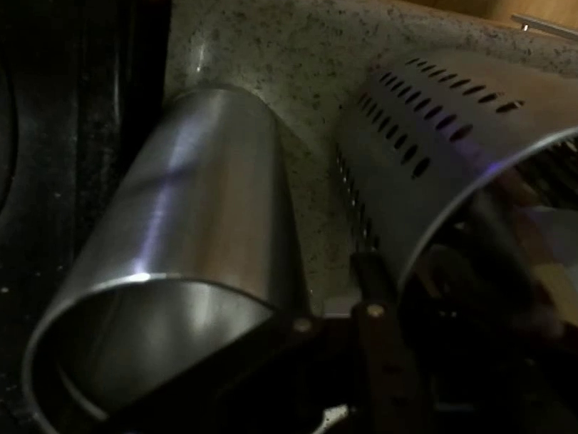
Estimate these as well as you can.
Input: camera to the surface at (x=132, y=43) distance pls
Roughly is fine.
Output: 23cm
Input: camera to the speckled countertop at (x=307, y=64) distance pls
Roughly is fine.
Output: 28cm
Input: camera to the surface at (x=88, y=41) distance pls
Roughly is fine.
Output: 22cm
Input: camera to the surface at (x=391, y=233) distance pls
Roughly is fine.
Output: 16cm
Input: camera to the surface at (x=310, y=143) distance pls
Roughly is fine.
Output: 30cm
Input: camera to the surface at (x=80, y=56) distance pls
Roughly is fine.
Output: 22cm
